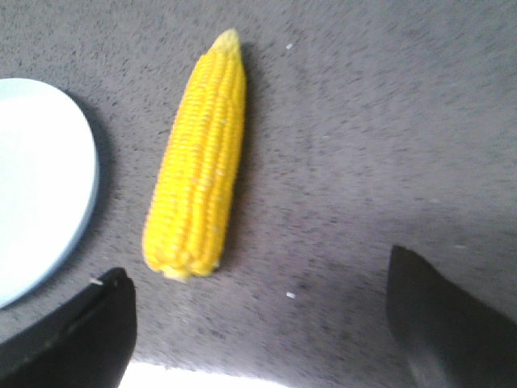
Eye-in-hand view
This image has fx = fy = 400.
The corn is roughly 1.8 inches across.
